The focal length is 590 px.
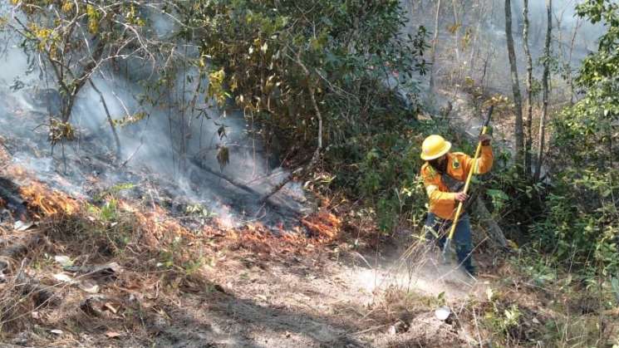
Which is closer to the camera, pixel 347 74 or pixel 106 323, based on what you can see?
pixel 106 323

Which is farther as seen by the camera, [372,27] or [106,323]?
[372,27]

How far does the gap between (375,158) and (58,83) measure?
336cm

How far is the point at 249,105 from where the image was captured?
6.32 metres

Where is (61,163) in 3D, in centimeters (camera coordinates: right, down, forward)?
(-234, -10, 553)

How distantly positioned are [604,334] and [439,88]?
28.5ft

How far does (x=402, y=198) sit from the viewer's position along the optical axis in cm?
635

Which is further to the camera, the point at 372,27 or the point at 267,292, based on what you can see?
the point at 372,27

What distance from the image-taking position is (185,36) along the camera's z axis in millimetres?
6215

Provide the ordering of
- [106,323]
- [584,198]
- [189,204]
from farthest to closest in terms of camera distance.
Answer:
[584,198]
[189,204]
[106,323]

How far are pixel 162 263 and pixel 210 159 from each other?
2629 mm

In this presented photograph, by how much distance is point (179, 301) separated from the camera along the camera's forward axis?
4.11 meters

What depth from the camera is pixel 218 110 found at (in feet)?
23.2

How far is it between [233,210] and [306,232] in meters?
0.81

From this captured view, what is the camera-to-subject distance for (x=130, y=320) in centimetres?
372

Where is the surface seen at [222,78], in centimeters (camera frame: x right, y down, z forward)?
(-78, -86, 526)

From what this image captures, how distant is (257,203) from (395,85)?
2.68 m

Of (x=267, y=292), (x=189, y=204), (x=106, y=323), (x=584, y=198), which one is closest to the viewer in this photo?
(x=106, y=323)

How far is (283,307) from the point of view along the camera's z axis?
14.4 ft

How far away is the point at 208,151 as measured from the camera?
6.89 metres

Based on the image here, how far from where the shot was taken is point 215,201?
20.1ft

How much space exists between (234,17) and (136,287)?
10.5ft

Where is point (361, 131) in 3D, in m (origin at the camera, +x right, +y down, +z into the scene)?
(0.62, -0.51, 7.08)
